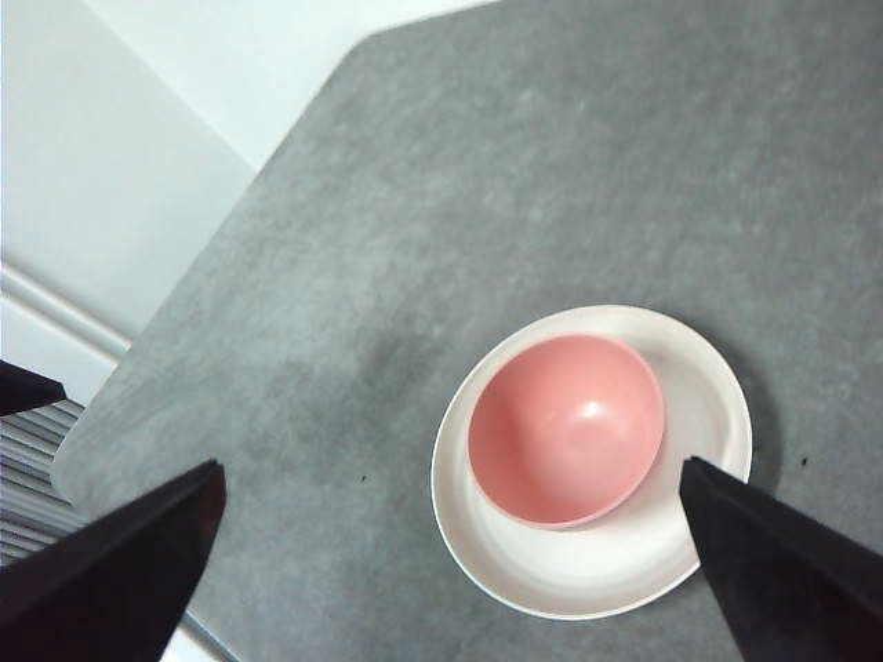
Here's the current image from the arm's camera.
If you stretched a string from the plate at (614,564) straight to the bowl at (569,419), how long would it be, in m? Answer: 0.097
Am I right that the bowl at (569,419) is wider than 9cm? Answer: yep
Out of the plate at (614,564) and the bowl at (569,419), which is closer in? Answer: plate
